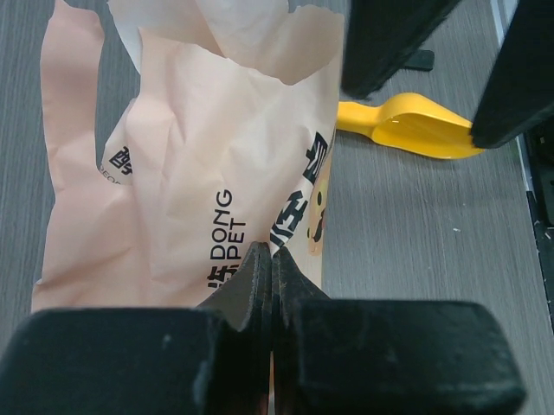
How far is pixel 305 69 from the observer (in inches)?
5.70

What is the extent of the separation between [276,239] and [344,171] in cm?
23.7

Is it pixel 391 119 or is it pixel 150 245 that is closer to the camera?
pixel 150 245

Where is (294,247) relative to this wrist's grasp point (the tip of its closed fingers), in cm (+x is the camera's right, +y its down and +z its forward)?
(1.1, 0.0, 1.4)

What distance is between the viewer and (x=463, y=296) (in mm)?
347

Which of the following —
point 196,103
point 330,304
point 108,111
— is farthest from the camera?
point 108,111

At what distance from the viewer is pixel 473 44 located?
0.420m

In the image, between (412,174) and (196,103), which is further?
(412,174)

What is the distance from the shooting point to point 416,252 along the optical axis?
1.146ft

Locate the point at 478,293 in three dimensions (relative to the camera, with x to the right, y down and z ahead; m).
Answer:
(0.209, 0.088, 0.351)

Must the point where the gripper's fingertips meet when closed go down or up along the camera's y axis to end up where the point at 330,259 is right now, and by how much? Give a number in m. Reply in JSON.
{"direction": "down", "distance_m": 0.031}

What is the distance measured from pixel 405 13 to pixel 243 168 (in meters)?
0.077

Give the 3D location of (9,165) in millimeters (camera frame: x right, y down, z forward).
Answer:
(-242, -40, 303)

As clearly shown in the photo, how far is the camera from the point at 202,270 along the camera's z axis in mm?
146

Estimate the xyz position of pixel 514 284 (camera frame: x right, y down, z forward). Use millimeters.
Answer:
(253, 81, 359)

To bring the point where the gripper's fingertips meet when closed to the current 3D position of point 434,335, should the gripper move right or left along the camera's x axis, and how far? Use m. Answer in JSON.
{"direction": "right", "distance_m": 0.018}

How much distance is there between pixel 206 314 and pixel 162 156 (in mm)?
112

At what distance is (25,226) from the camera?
11.61 inches

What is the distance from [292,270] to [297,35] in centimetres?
10.0

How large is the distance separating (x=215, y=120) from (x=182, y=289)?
2.90 inches

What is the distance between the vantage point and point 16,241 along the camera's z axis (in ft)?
0.955

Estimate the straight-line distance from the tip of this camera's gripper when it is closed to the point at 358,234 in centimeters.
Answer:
21.2

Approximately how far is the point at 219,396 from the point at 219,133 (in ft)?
0.363

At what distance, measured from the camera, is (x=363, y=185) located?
355 mm

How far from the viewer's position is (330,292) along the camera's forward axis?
0.326 metres

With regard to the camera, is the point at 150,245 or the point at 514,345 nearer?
the point at 150,245

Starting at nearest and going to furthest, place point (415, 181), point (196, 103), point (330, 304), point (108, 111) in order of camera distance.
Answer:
point (330, 304) → point (196, 103) → point (108, 111) → point (415, 181)
